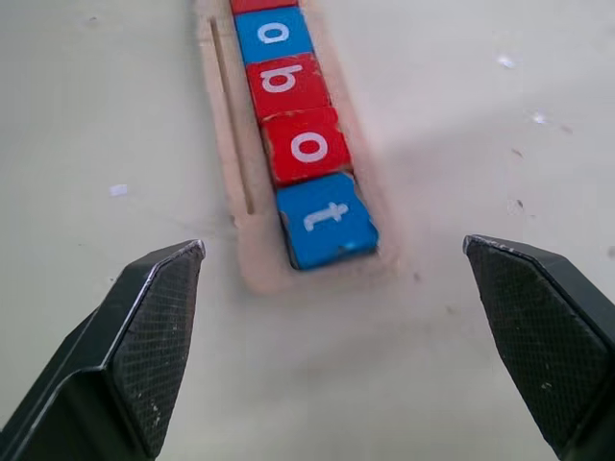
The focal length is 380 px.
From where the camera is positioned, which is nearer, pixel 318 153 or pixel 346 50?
pixel 318 153

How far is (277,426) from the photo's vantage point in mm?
120

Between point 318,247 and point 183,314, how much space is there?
0.057m

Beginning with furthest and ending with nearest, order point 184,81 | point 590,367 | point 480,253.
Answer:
point 184,81 → point 480,253 → point 590,367

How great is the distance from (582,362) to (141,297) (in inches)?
2.96

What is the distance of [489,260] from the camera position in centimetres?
9.0

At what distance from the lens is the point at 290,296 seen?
0.139 meters

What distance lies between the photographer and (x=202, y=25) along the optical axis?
188 millimetres

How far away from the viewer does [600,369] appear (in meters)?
0.058

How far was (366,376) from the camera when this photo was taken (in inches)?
5.09

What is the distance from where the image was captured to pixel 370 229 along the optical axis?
0.133 m

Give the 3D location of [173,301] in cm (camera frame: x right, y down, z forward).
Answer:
(-2.7, 1.5, 8.0)

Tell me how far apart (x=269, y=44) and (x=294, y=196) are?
7.9 cm

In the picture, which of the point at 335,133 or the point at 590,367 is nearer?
the point at 590,367

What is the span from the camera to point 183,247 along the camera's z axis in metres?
0.090

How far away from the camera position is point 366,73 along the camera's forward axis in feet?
0.601

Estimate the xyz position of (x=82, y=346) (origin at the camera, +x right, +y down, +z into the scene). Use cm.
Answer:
(-3.5, 1.8, 5.9)

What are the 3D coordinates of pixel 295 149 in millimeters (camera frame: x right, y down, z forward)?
(-2, -31, 146)

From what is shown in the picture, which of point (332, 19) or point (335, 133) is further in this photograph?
point (332, 19)

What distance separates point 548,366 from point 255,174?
12.0 centimetres

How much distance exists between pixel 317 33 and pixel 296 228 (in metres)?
0.112

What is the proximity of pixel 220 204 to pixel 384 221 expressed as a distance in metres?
0.067

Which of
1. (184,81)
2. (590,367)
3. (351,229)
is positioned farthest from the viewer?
(184,81)
